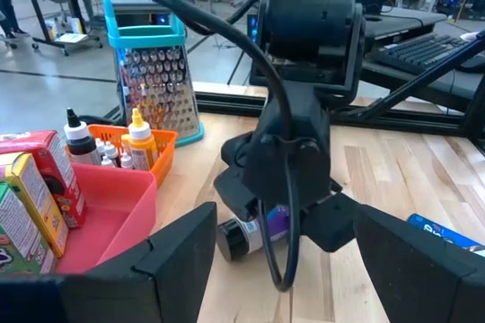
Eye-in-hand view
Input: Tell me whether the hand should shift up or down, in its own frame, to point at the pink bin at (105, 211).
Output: down
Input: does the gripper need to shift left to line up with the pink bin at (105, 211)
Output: Yep
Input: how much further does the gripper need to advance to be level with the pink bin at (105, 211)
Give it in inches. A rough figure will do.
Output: 10
